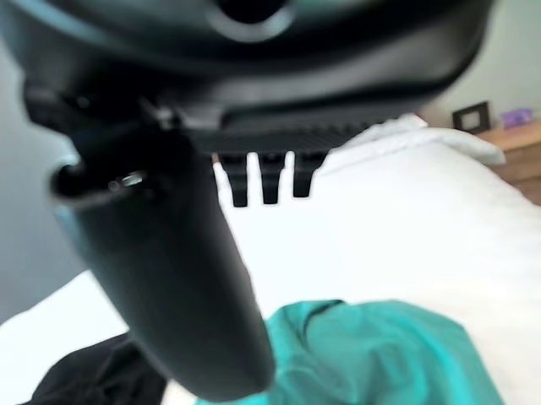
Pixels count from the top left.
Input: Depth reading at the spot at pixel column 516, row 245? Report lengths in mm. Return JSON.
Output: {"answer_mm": 328}
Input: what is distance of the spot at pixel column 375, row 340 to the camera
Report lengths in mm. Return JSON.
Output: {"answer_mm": 229}
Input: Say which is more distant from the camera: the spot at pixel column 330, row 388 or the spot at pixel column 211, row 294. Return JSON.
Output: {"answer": "spot at pixel column 330, row 388"}
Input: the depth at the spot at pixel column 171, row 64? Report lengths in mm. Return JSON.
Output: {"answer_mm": 47}
